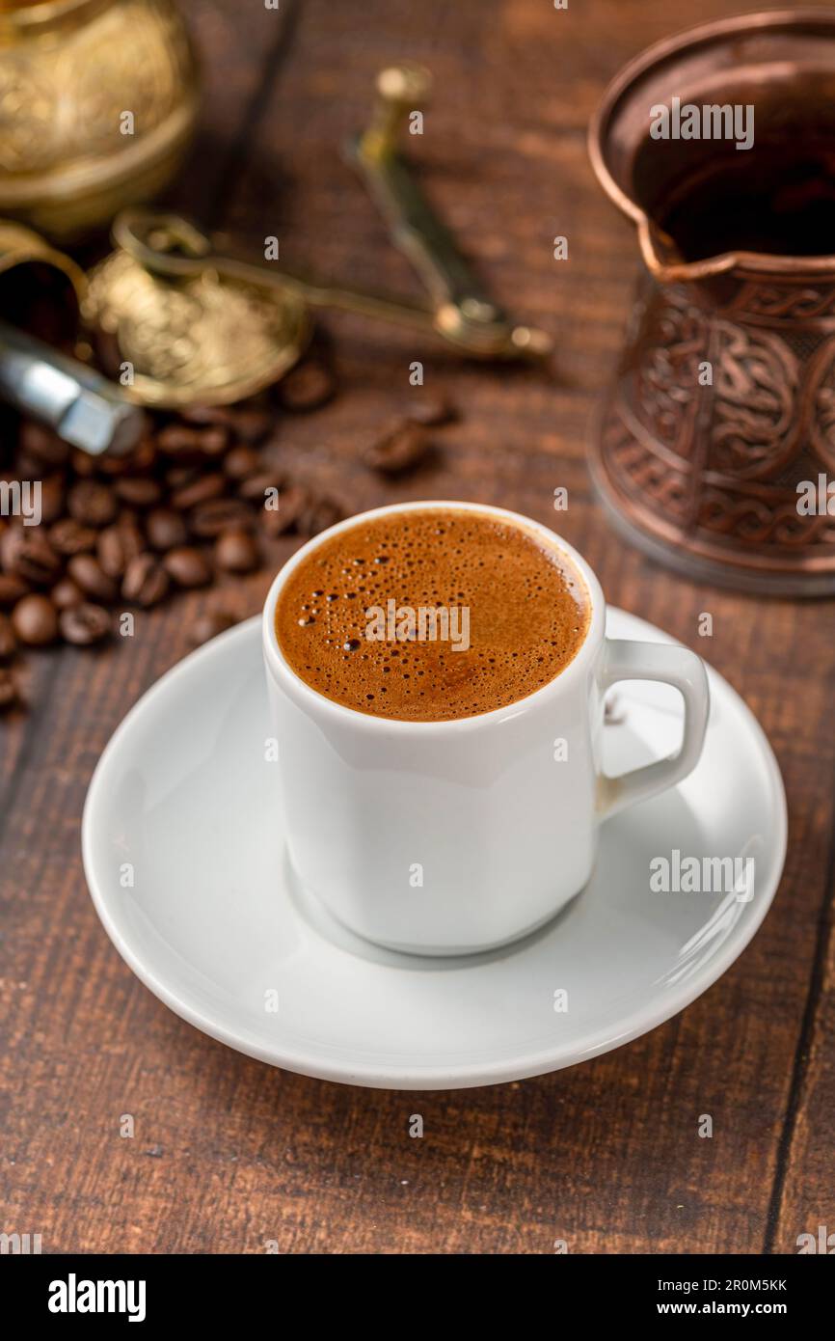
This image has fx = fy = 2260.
Q1. Give me the width of the metal handle at (x=429, y=231), please. [mm]
A1. 13mm

Q2. Give me the depth of the metal handle at (x=429, y=231). [mm]
A2. 554mm

Q3. What's the minimum gripper opening that fits around the white saucer (mm)?
A3. 115mm

Q4. Along the viewing direction, how far away is the white saucer (mm)?
A4. 377mm

Q5. how long the coffee foam is (mm)?
A5. 51mm

